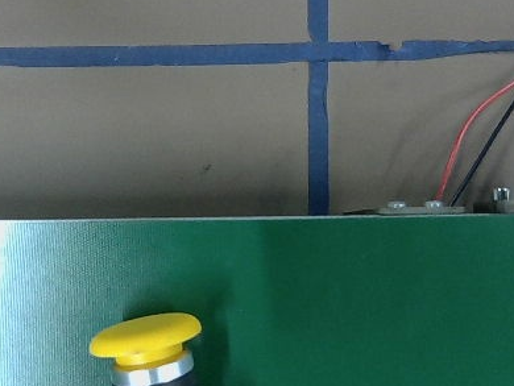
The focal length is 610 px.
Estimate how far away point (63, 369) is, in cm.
23.7
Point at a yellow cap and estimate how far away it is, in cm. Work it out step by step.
Location: (144, 343)
Edges: (90, 352), (199, 332)
Size in pixels = sqrt((199 - 90)**2 + (352 - 332)**2) = 111 px
True size ~ 3.8 cm
Distance from the camera = focal length * true size / size in pixels = 610 * 3.8 / 111 = 20.9 cm
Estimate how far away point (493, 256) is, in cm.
23.6
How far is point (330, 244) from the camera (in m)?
0.236
